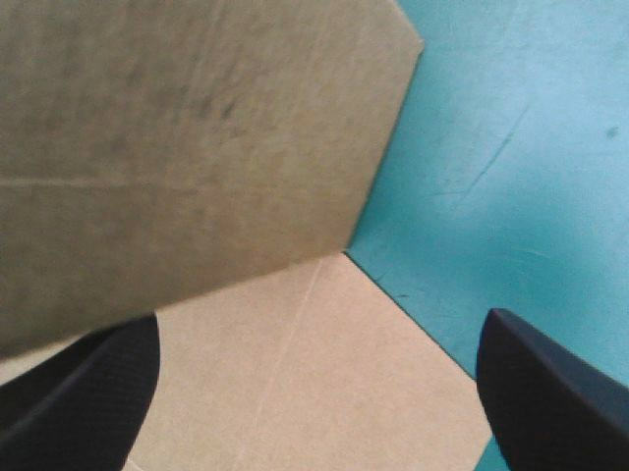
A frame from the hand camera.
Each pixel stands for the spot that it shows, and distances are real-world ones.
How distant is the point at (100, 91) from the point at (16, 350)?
approximately 47 millimeters

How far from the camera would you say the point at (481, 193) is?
approximately 204 millimeters

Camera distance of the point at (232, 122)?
approximately 109 millimeters

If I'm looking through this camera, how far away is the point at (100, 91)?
approximately 77 millimeters

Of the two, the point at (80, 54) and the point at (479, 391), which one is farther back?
the point at (479, 391)

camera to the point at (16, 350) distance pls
approximately 84 millimeters

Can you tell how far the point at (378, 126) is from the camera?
approximately 198 millimeters

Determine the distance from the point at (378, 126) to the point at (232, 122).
approximately 101 millimeters

